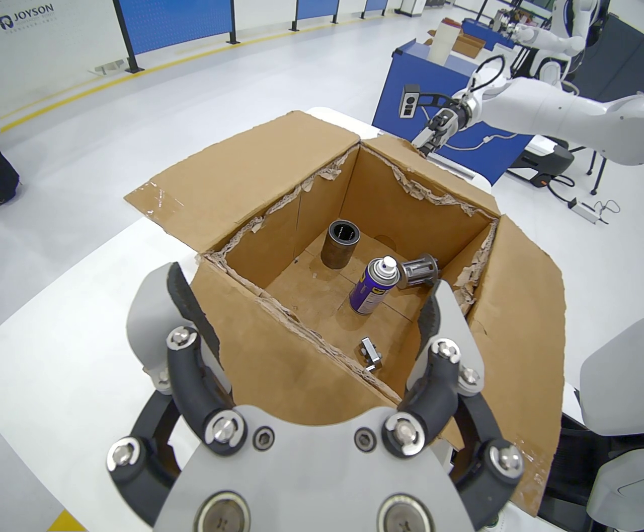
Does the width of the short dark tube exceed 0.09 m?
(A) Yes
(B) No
B
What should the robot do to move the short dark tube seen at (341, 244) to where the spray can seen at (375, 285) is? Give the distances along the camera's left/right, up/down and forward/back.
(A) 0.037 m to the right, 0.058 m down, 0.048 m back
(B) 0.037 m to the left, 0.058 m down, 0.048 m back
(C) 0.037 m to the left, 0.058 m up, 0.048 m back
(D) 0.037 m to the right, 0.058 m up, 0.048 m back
A
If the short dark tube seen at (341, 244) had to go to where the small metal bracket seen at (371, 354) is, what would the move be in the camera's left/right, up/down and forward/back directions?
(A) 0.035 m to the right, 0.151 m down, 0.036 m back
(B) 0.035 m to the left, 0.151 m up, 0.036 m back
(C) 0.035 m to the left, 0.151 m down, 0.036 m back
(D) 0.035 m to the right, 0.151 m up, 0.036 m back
A
